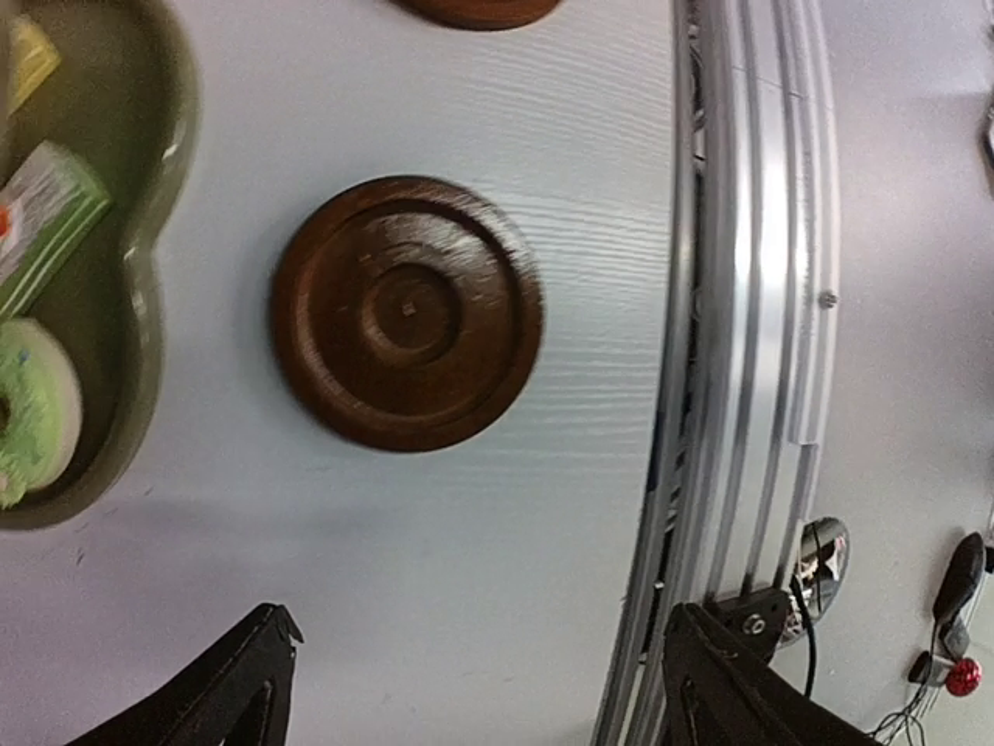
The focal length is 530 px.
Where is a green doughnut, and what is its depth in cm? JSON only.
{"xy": [39, 387], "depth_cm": 14.4}
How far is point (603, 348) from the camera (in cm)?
23.8
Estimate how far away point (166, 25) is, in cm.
15.5
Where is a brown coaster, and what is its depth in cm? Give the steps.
Location: (406, 306)
Opposite edges: (406, 177), (406, 449)
Span in pixels = 449 - 177 = 272 px
Actual span ≈ 10.7 cm
Depth = focal length × actual span / span in pixels = 530 × 10.7 / 272 = 20.8 cm
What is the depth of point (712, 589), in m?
0.26
